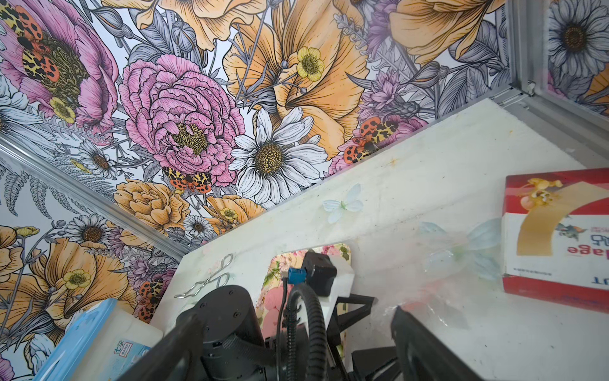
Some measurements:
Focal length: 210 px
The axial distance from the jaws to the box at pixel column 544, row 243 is 12 centimeters.
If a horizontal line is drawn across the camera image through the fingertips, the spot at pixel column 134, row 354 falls below it.
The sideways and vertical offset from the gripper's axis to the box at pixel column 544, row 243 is 25 centimeters right and 5 centimeters down.
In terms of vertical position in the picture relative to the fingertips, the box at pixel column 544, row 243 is further up.
